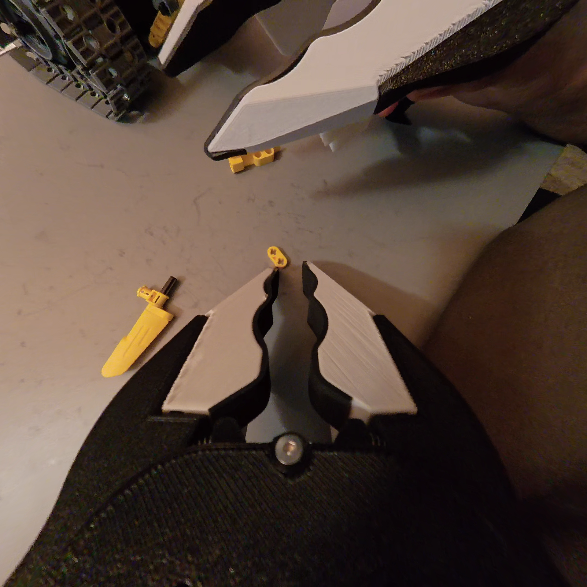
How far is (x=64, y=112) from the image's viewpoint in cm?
17.0

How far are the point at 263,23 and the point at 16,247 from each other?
0.591 feet

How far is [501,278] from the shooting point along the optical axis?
0.462ft

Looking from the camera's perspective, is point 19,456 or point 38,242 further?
point 38,242

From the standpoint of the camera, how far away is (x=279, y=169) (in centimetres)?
17.5

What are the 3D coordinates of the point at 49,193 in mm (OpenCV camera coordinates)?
(-154, -63, 155)

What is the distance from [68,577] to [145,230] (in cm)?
15.6

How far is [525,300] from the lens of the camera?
12.4 cm

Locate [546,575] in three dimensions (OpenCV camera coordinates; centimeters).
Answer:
(4.1, 4.6, 4.0)

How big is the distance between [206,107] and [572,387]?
0.259 meters

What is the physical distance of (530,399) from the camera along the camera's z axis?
0.102 metres

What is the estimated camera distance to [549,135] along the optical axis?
7.60 inches

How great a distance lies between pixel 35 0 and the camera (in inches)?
4.46

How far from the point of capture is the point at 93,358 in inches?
5.35

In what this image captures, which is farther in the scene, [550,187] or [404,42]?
[550,187]

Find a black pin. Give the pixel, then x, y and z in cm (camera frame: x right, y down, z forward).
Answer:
(171, 284), at (-7.1, -0.5, 14.4)

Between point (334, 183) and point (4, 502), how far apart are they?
0.251 m

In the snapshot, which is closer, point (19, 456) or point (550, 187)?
point (19, 456)

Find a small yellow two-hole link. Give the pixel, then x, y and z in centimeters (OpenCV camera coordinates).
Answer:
[277, 255], at (-1.0, -2.4, 15.6)

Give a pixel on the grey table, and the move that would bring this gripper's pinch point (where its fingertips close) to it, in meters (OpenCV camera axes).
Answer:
(95, 222), offset (-0.124, -0.030, 0.001)
